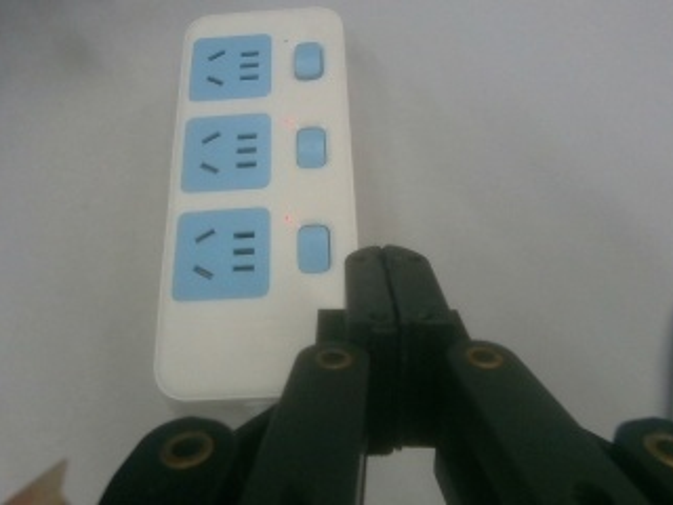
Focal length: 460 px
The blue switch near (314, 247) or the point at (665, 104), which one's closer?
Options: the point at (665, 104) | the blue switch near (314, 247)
the blue switch near (314, 247)
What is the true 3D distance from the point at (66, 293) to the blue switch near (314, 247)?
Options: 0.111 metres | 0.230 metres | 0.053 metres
0.111 metres
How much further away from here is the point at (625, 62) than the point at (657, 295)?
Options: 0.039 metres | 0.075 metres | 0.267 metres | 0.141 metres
0.039 metres
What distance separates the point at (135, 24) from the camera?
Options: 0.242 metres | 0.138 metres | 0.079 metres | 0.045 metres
0.242 metres
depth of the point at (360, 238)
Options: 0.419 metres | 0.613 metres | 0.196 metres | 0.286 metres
0.196 metres
